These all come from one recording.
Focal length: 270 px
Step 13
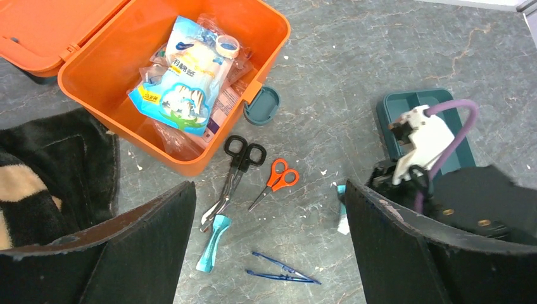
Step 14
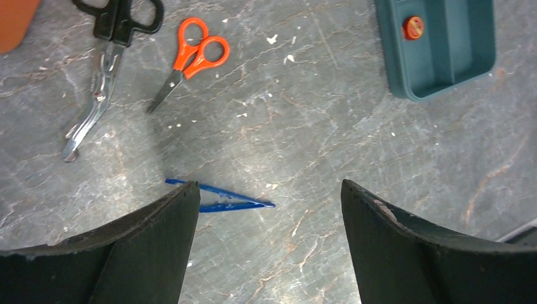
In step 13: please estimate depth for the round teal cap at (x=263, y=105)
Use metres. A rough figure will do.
Roughly 0.31 meters from the viewpoint.
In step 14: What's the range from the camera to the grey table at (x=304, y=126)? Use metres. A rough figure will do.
The camera is 0.28 meters from the grey table at (x=304, y=126).
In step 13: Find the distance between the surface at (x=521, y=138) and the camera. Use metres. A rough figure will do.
Its depth is about 0.56 meters.
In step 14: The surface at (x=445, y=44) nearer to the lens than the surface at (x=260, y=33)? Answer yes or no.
no
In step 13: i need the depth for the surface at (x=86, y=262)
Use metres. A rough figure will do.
It's roughly 0.06 meters from the lens.
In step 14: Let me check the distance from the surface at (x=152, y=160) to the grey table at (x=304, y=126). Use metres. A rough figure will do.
About 0.15 meters.
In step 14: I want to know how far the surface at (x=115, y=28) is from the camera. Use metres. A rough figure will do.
Depth: 0.21 meters.
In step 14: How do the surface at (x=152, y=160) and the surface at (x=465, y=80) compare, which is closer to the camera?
Going with the surface at (x=152, y=160).
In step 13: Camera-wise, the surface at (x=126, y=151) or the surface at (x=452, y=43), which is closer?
The surface at (x=126, y=151) is closer.
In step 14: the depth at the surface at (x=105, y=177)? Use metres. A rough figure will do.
Depth: 0.22 meters.
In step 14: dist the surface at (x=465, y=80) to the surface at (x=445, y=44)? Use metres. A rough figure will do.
0.05 meters or so.
